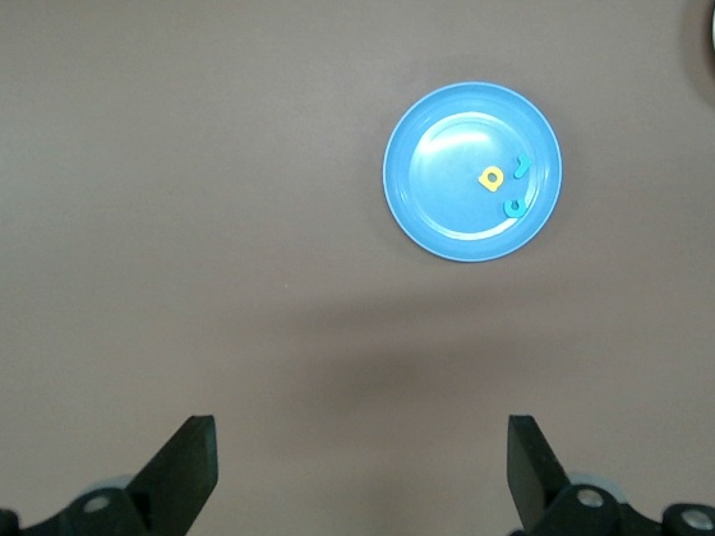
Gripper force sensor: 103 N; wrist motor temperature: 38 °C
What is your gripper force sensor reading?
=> It reads 103 N.
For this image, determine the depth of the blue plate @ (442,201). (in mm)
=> The blue plate @ (442,201) sits about 564 millimeters away.
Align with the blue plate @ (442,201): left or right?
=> The blue plate @ (442,201)? right.
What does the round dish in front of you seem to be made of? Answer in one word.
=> Plastic
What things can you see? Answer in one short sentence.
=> I can see a blue plate holding one yellow and two teal letter-shaped pieces, my two dark gripper fingers, and part of a round object at the edge, all over a plain greyish-beige surface.
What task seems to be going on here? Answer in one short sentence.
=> It looks like small letter-shaped pieces are being picked up from or placed onto a dish.
